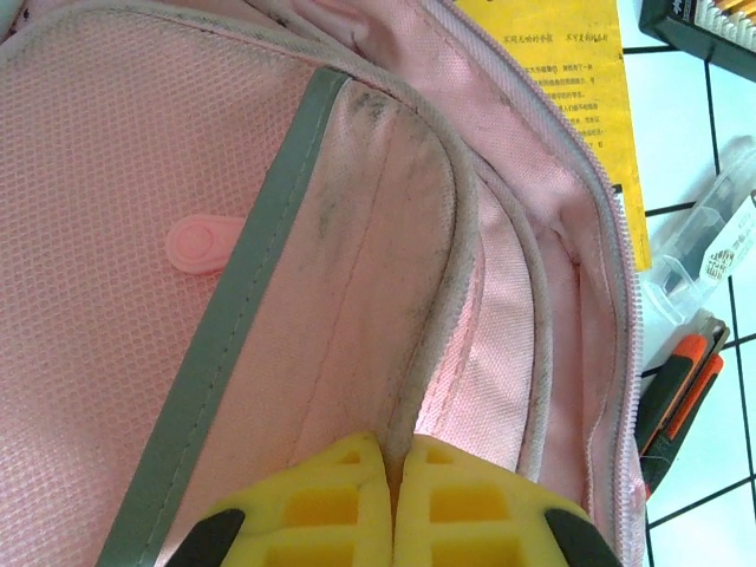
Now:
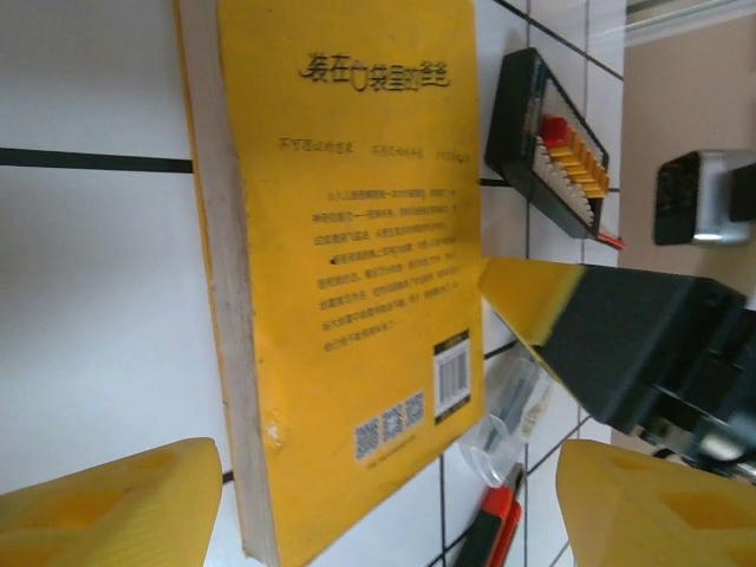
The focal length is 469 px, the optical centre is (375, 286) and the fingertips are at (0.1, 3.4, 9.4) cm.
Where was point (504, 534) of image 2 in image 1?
[701, 378]
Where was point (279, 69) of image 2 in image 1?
out of view
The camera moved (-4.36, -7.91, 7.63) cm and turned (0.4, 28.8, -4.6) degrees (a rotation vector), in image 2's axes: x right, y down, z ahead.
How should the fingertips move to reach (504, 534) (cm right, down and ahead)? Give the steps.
In image 1: (701, 378)
Lens distortion: small
With the camera's turn undone = (701, 378) rotated by (-0.4, -28.8, 4.6) degrees = (418, 378)
Parallax in y = 378 - 534 = -156 px
Pixels from centre = 378 - 286 = 92 px
Depth = (focal length * move down - pixels from centre * move ahead) / parallax = (469 * (-7.91) - 92 * 7.63) / (-156) = (-3709.79 - 701.96) / (-156) = -4411.75 / (-156) = 28.3 cm
Right of the camera: about 7.9 cm
Down from the camera: about 15.2 cm
Offset = (right, down, depth) - fingertips = (7.9, 15.2, 28.3) - (0.1, 3.4, 9.4) = (7.8, 11.8, 18.9) cm
Between the fingers? no
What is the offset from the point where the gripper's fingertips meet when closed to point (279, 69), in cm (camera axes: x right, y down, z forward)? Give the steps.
In image 1: out of view, so can't triangulate
Estimated depth: about 13.6 cm
Right of the camera = (x - centre x) * depth / focal length = (279 - 375) * 13.6 / 469 = -2.8 cm
Down from the camera = (y - centre y) * depth / focal length = (69 - 286) * 13.6 / 469 = -6.3 cm
Offset = (right, down, depth) - fingertips = (-2.8, -6.3, 13.6) - (0.1, 3.4, 9.4) = (-2.9, -9.7, 4.2) cm
Between the fingers? no
